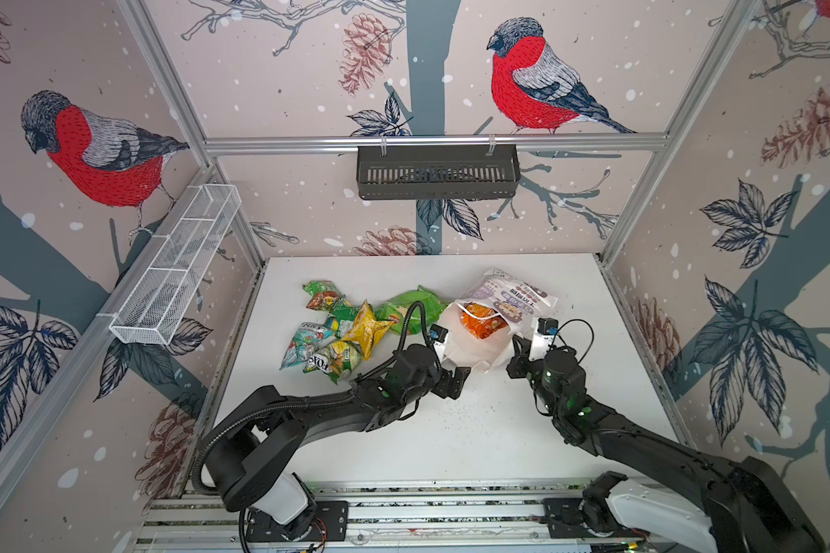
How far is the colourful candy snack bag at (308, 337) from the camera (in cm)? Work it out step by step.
Opposite edges: (282, 361), (333, 313)
Physical span: about 18.1 cm
Apparent span = sqrt((333 - 282)^2 + (361 - 313)^2) = 70 px
Focal length: about 370 px
Depth = focal length * physical span / apparent span = 370 * 18.1 / 70 = 95.7 cm
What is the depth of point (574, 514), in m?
0.74
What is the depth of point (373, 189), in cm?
92.5
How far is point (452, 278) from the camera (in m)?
1.19
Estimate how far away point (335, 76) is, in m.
0.85
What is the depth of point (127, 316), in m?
0.67
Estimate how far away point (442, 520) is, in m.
0.76
